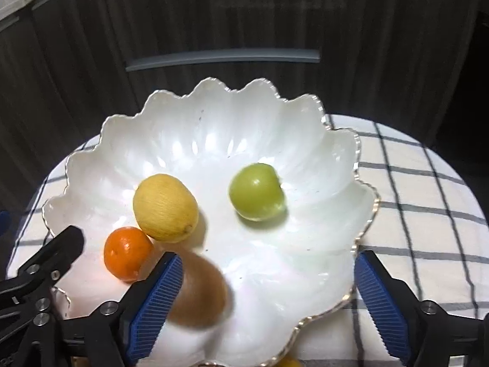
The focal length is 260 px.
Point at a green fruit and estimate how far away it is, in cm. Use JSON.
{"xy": [258, 192], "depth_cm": 21.0}
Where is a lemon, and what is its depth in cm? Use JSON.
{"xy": [165, 208], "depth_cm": 18.7}
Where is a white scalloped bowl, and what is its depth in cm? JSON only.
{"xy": [366, 213], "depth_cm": 16.9}
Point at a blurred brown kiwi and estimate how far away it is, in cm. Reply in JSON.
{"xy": [200, 294], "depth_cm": 15.5}
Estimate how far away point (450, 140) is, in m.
0.634
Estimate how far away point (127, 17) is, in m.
0.561
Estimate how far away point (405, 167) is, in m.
0.281
